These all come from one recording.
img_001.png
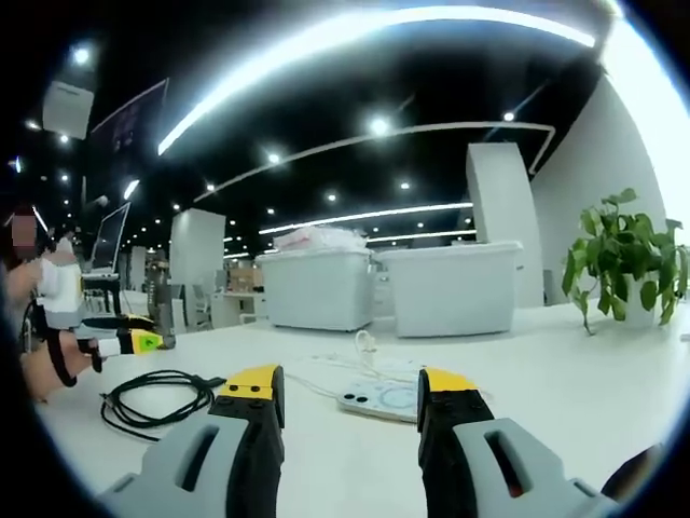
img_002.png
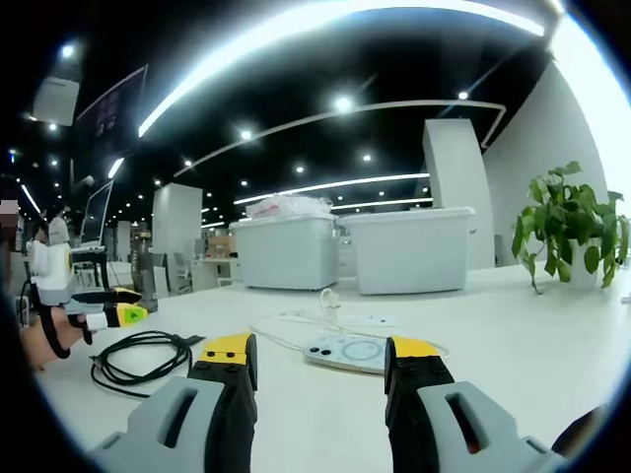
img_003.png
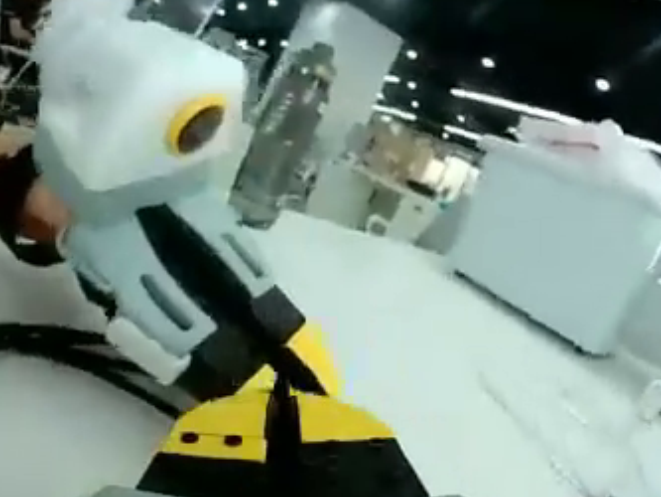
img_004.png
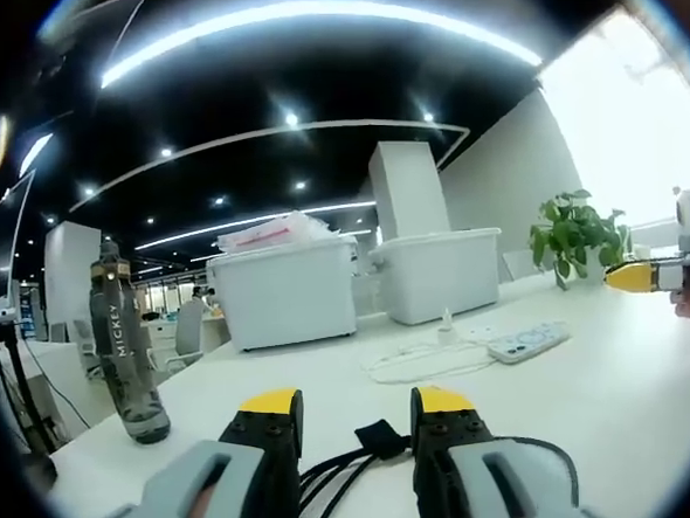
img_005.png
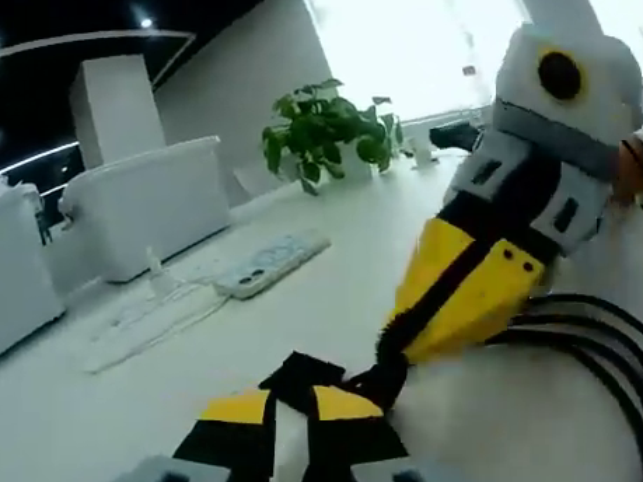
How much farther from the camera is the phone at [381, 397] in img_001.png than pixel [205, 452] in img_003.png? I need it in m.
0.17 meters
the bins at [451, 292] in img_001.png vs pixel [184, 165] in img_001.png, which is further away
pixel [184, 165] in img_001.png
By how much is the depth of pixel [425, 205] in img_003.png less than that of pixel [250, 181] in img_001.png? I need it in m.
0.77 meters
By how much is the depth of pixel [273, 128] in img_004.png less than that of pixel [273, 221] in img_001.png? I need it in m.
3.02 meters
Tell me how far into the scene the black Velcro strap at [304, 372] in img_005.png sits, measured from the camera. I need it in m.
about 0.16 meters
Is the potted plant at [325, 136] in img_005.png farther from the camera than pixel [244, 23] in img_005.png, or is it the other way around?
pixel [244, 23] in img_005.png
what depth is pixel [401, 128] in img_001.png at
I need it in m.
about 2.49 meters
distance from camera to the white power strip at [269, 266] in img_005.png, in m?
about 0.32 meters
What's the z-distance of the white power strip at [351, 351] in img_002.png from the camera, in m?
about 0.25 meters
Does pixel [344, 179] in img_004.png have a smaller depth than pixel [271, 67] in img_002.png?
no
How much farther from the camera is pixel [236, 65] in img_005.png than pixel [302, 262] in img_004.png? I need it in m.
2.13 meters
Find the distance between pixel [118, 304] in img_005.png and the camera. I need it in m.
about 0.39 meters
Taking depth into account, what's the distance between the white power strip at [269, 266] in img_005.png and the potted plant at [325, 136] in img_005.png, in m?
about 0.55 meters
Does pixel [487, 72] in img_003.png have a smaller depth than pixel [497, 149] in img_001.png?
no
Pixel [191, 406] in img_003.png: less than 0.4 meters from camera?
yes
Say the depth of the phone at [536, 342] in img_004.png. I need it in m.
about 0.27 meters
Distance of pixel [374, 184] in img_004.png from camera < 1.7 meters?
no
